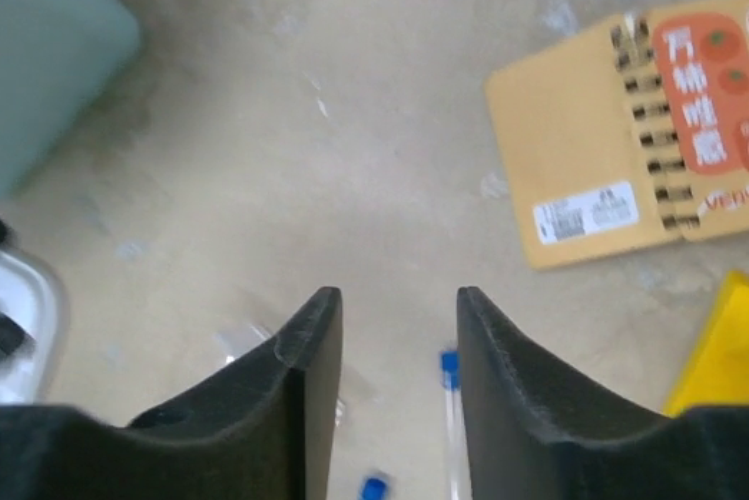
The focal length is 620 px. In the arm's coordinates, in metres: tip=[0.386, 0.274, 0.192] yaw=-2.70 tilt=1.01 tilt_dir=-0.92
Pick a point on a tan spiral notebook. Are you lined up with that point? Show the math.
Tan spiral notebook: at (669, 142)
Where the gripper would land, going straight down: (513, 291)
Gap right in the image ≈ 0.074 m
Gap up in the image ≈ 0.065 m
Image right, in the arm's axes = (cos(yaw), sin(yaw)) = (cos(-2.70), sin(-2.70)) = (-0.904, -0.427)
Image up, in the arm's axes = (-sin(yaw), cos(yaw)) = (0.427, -0.904)
Move = gap right · image right + gap up · image up = 0.074 · (-0.904, -0.427) + 0.065 · (0.427, -0.904) = (-0.039, -0.090) m
Goal = tip + move = (0.386, 0.274) + (-0.039, -0.090) = (0.347, 0.184) m
Distance to move = √((-0.039)² + (-0.090)²) = 0.098 m
Lined up (within 0.02 m)? 0.098 ≥ 0.02, so no
